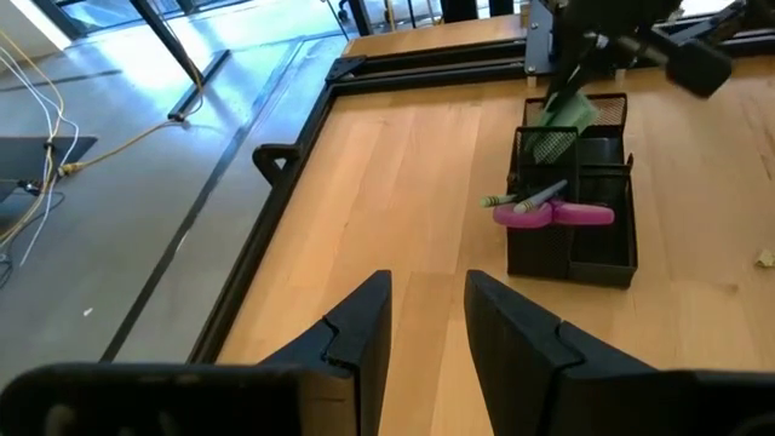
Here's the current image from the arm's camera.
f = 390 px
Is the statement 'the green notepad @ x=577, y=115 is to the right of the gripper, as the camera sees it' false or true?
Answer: true
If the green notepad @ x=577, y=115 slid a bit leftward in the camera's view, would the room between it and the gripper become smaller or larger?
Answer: smaller
